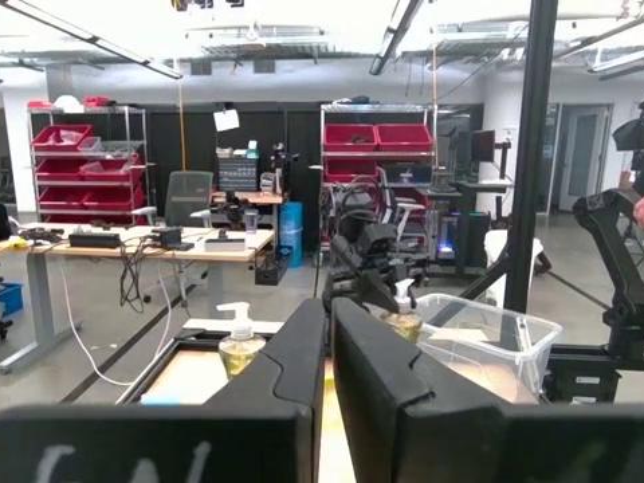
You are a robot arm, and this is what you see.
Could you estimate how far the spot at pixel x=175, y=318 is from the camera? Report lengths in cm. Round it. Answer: About 324 cm from the camera.
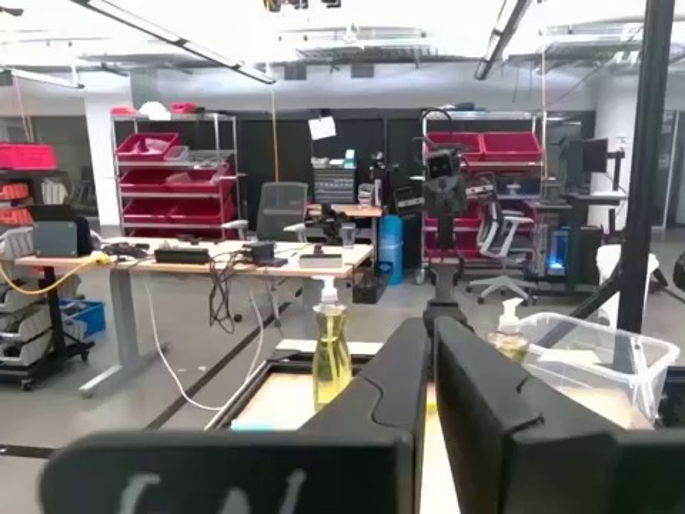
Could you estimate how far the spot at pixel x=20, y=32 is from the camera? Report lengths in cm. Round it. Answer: About 537 cm from the camera.
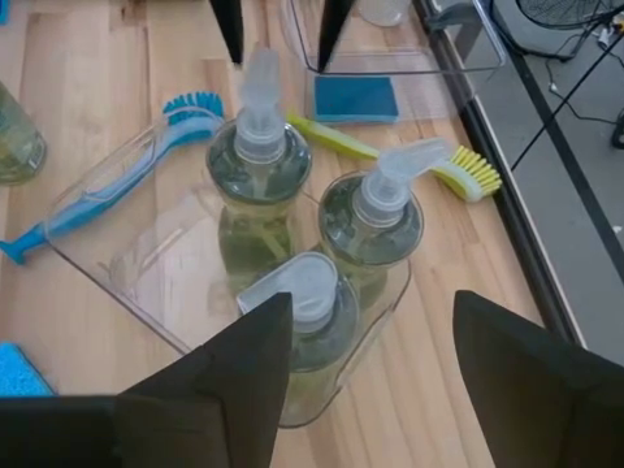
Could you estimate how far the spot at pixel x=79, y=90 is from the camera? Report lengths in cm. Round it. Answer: About 50 cm from the camera.
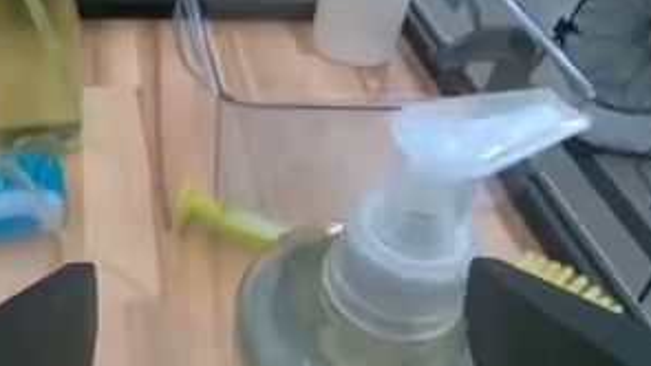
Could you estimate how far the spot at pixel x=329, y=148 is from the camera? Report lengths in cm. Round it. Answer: About 42 cm from the camera.
